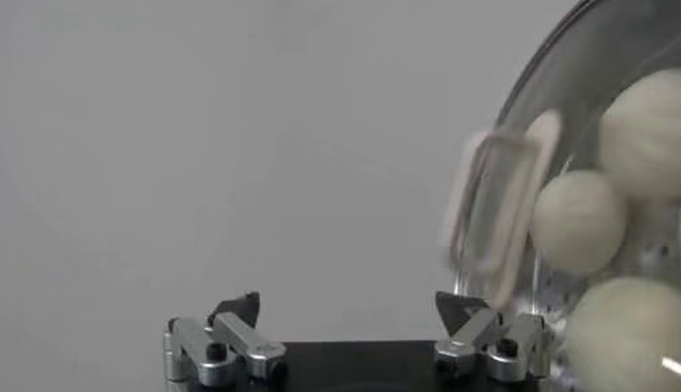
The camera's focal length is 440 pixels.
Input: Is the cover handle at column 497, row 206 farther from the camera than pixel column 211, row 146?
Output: No
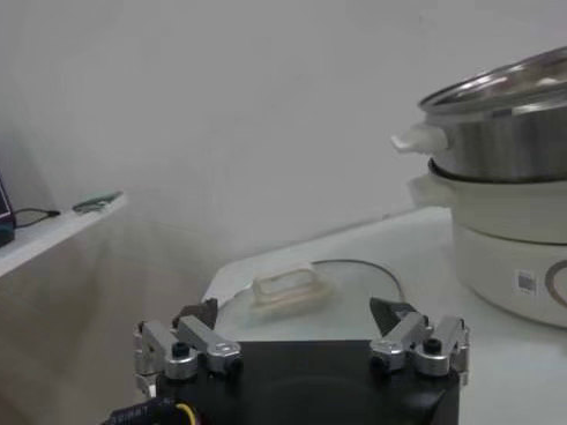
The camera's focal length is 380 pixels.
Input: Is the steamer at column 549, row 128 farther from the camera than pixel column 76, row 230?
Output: No
